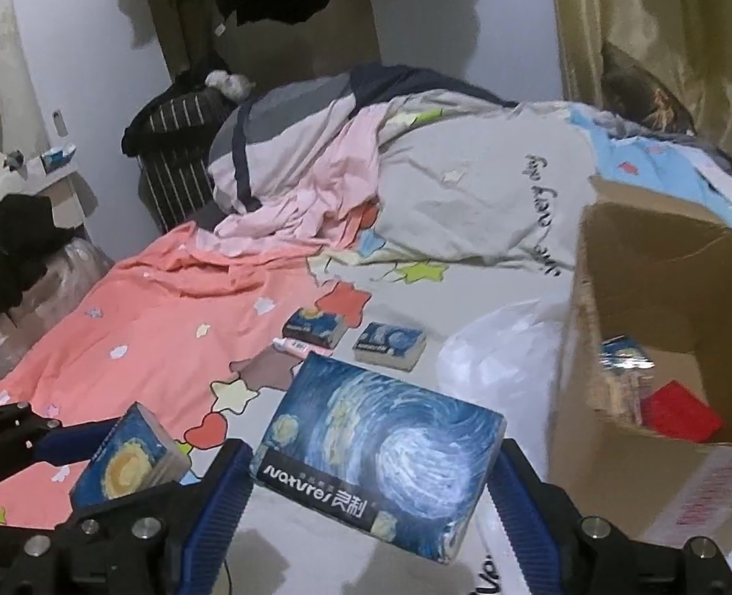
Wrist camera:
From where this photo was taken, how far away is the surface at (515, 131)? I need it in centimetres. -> 56.7 centimetres
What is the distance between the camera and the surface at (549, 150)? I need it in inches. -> 21.3 inches
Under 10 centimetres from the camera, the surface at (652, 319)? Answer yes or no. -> No
